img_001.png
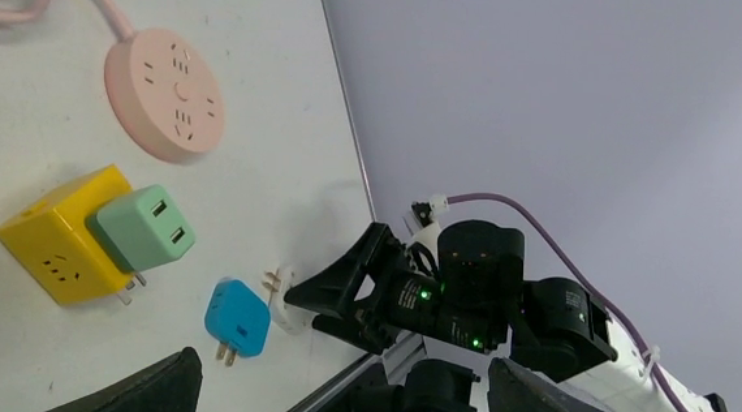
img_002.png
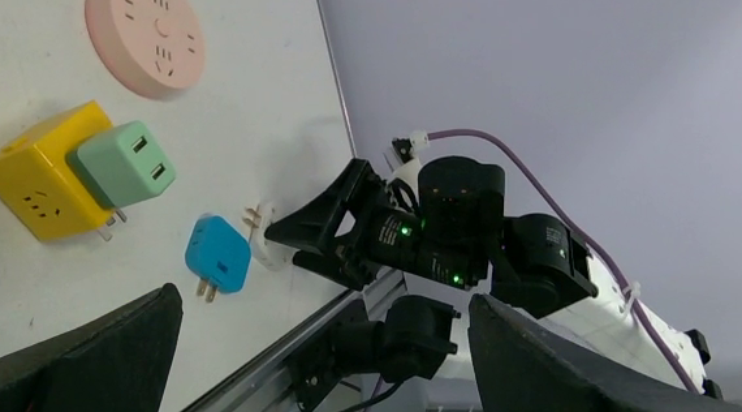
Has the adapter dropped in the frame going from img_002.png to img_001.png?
yes
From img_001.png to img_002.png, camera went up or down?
down
